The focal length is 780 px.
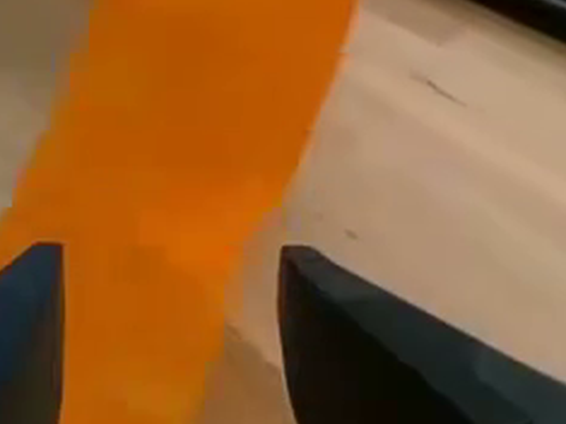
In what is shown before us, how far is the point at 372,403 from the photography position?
0.271 ft

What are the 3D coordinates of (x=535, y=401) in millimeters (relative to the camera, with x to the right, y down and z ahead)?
(20, 15, 71)

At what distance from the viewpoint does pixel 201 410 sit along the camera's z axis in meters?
0.29

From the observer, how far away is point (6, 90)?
0.40m

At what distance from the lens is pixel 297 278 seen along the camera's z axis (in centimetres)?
10.1

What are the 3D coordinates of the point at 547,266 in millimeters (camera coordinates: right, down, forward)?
(105, 21, 354)

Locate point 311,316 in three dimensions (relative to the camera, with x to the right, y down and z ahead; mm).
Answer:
(3, 12, 96)

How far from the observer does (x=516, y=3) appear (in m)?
0.49

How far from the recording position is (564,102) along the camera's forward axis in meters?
0.43

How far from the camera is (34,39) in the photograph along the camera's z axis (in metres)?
0.43

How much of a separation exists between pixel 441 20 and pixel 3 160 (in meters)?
0.27

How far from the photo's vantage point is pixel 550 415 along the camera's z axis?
2.73 inches

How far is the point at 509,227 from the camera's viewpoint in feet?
1.21
